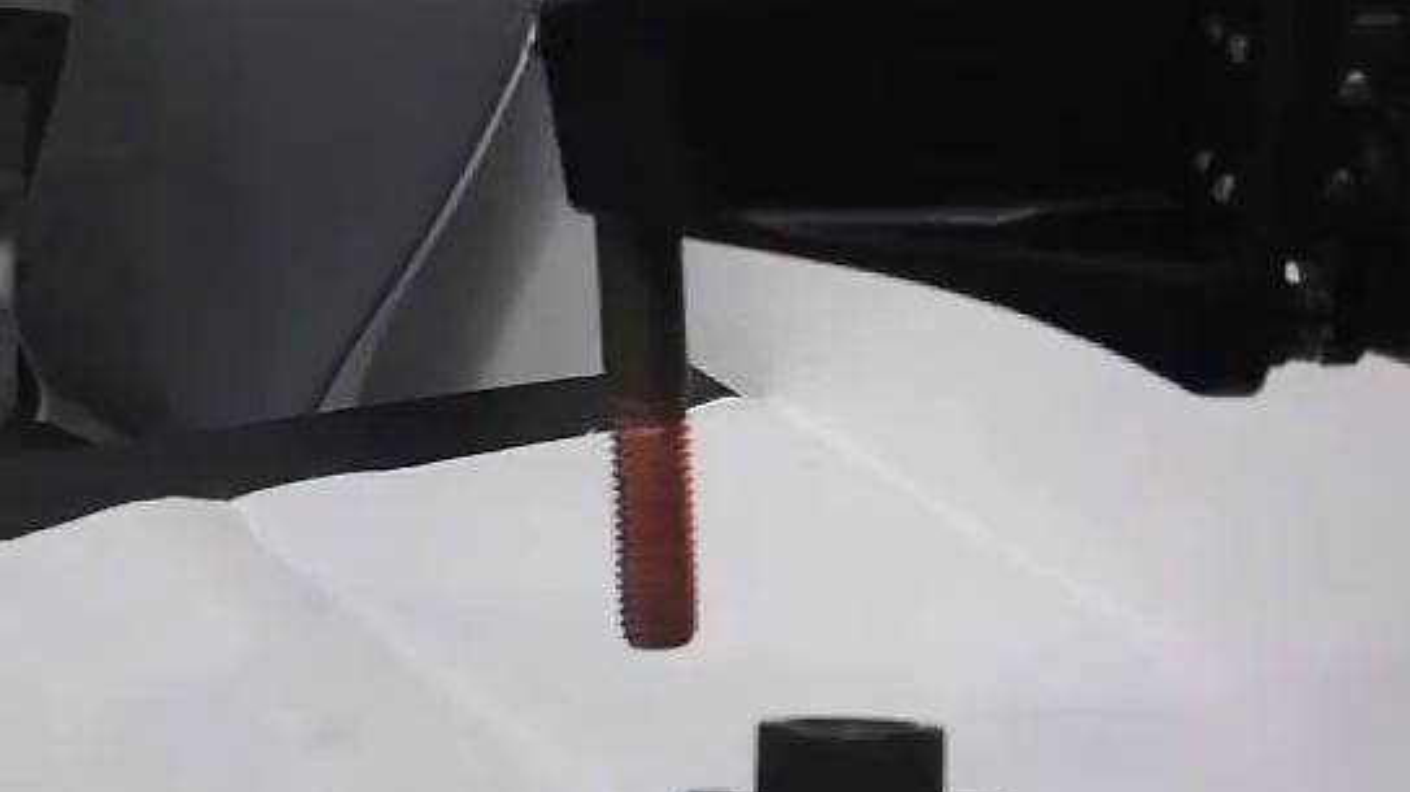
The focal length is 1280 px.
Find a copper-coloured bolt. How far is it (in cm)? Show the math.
Location: (642, 289)
Endpoints: (637, 227), (665, 647)
Apparent size = √((665 - 637)² + (647 - 227)²) = 421 px
Real size ≈ 4.5 cm
Depth = focal length · real size / apparent size = 1280 · 4.5 / 421 = 13.7 cm
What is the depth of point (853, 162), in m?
0.12
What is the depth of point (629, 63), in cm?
12.2
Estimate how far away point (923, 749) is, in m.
0.11
